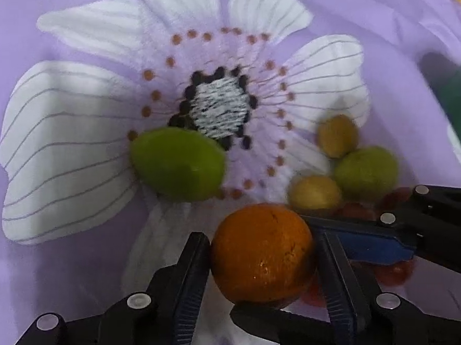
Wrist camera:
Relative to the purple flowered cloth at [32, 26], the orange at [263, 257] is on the right in the image.
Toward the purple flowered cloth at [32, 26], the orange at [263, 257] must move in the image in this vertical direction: up.
